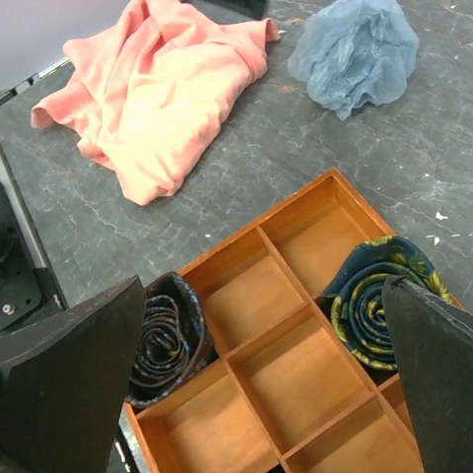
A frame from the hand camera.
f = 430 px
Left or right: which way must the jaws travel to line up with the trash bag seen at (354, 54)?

right

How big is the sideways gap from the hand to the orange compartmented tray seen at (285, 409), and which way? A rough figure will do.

right 17 millimeters

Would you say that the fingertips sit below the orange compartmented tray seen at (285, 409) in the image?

no

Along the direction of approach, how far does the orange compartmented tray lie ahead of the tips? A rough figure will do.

30 millimeters

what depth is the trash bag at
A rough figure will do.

396 millimeters

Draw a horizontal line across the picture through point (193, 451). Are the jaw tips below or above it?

above

